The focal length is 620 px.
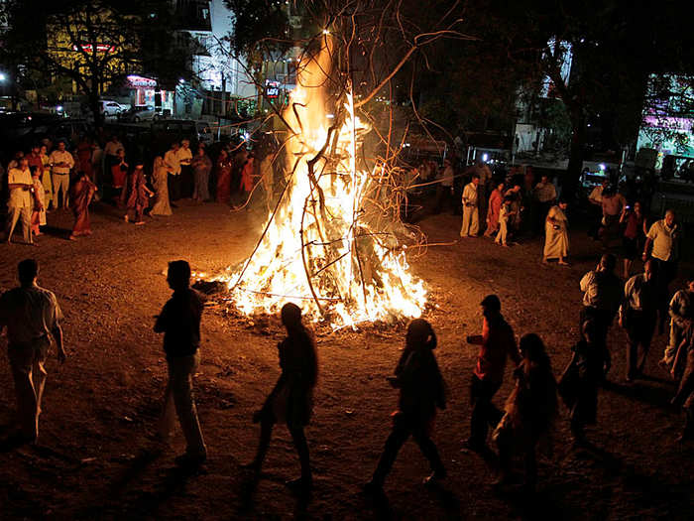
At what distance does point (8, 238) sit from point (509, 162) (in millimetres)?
23724

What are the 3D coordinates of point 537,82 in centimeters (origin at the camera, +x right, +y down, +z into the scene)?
(637, -592, 2077)

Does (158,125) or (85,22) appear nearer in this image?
(85,22)

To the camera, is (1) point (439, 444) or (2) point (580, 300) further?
(2) point (580, 300)

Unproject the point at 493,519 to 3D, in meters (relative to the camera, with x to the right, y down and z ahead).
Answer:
(1.11, 1.97, 4.73)

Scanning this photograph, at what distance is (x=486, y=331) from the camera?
551 cm

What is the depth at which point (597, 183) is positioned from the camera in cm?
2572

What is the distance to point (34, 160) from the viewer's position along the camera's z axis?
13.4 m

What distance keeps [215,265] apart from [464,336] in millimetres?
5058

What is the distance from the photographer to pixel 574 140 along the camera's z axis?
21672 millimetres

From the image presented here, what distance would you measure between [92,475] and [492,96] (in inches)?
748

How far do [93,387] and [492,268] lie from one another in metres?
8.54

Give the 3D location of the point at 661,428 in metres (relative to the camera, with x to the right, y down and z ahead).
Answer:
(3.20, 1.71, 6.34)

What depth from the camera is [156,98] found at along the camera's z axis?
4791 cm

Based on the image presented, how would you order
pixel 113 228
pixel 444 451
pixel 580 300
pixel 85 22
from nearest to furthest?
pixel 444 451
pixel 580 300
pixel 113 228
pixel 85 22

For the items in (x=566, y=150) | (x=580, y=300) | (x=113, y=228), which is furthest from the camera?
(x=566, y=150)

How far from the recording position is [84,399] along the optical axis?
245 inches

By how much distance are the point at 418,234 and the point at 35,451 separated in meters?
11.4

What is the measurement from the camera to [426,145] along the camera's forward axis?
27.6 m

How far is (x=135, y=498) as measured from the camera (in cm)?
466

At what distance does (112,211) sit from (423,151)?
18.2 meters

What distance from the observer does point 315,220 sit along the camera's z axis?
8.64m

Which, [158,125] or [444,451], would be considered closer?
[444,451]
